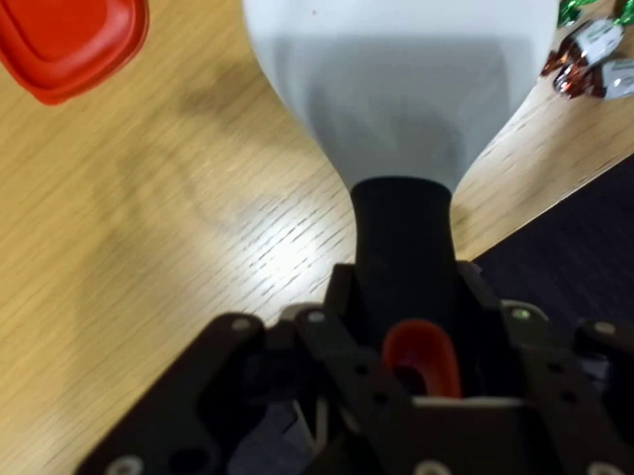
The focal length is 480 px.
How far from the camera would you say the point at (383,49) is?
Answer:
16.7 centimetres
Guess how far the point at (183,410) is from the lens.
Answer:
8.9 centimetres
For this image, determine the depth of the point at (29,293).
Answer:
38.5 centimetres
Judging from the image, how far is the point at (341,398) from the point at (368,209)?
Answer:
8.5 centimetres
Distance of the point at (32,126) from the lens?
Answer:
35.0 centimetres
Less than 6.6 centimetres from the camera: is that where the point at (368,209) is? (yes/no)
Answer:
no
